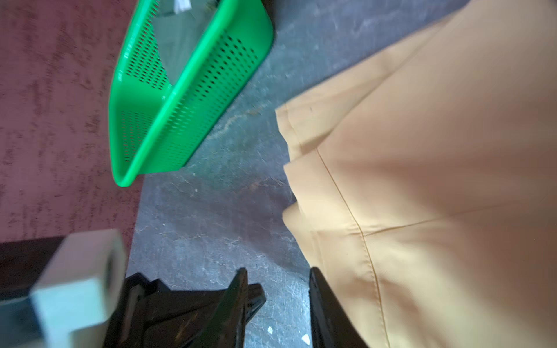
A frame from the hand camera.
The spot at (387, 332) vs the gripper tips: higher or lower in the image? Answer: lower
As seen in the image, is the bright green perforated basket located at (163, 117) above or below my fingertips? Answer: above
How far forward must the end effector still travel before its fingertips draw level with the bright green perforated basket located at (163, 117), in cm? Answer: ~17.8 centimeters
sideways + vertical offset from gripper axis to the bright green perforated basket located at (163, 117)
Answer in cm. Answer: 13.9 centimeters to the left and 3.4 centimeters up
